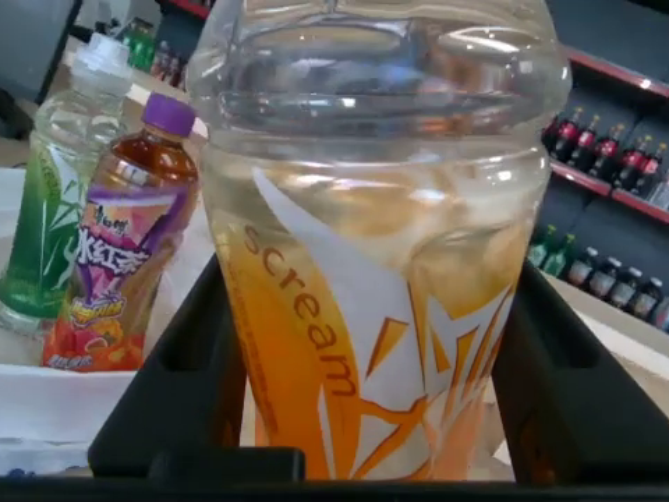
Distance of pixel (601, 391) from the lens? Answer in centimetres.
approx. 7.5cm

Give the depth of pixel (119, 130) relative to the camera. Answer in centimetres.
approx. 32.5cm

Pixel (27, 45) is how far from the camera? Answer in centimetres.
approx. 57.0cm

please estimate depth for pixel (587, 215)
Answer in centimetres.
approx. 188.9cm

